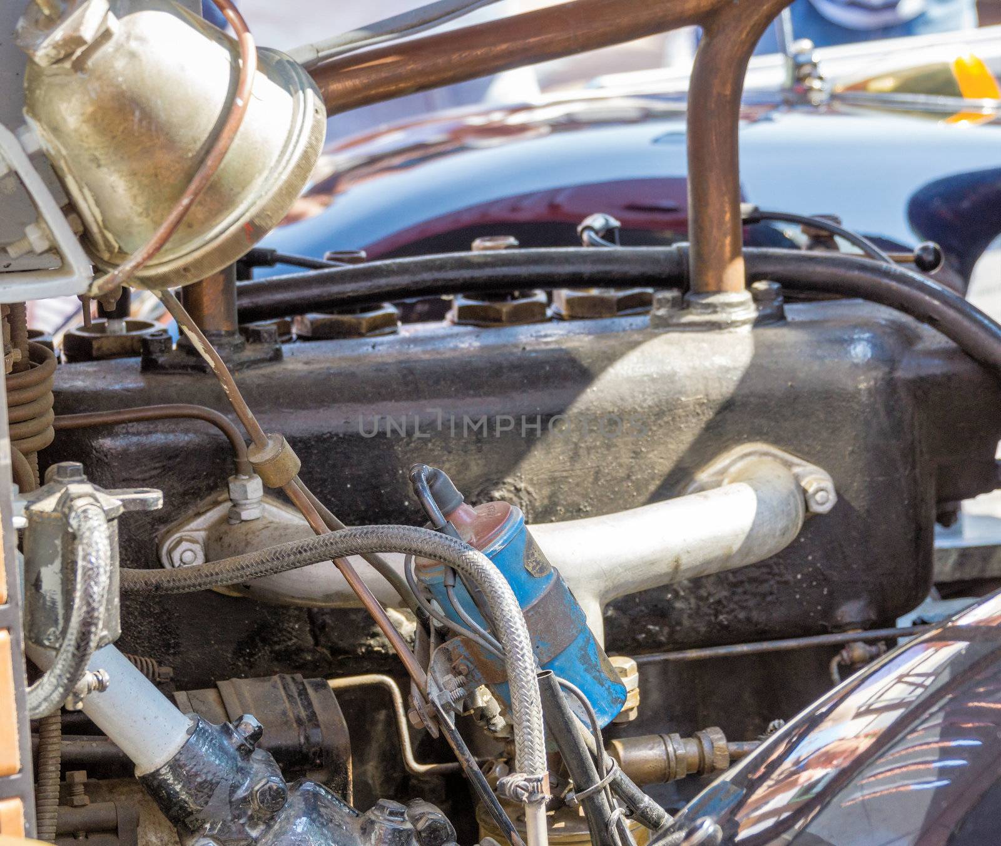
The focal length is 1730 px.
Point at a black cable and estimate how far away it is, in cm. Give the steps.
Location: (817, 224)
Edges: (743, 206), (893, 260)
Apparent span = sqrt((893 - 743)**2 + (260 - 206)**2) = 159 px
Real span ~ 12.5 cm
Distance = focal length * real span / apparent span = 1730 * 12.5 / 159 = 136.0 cm
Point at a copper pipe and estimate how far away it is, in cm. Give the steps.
Location: (294, 485)
Edges: (162, 290), (423, 687)
Apparent span = sqrt((423 - 162)**2 + (687 - 290)**2) = 475 px
Real span ~ 25.5 cm
Distance = focal length * real span / apparent span = 1730 * 25.5 / 475 = 92.9 cm
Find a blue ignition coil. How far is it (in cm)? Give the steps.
Location: (527, 587)
Edges: (413, 468), (615, 715)
Apparent span = sqrt((615 - 413)**2 + (715 - 468)**2) = 319 px
Real span ~ 16.9 cm
Distance = focal length * real span / apparent span = 1730 * 16.9 / 319 = 91.7 cm
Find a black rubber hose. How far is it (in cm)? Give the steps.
Location: (453, 280)
Edges: (236, 295), (685, 259)
Apparent span = sqrt((685 - 236)**2 + (295 - 259)**2) = 450 px
Real span ~ 31.6 cm
Distance = focal length * real span / apparent span = 1730 * 31.6 / 450 = 121.5 cm
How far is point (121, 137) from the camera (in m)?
0.753
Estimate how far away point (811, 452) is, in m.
1.124
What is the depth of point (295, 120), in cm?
80.0
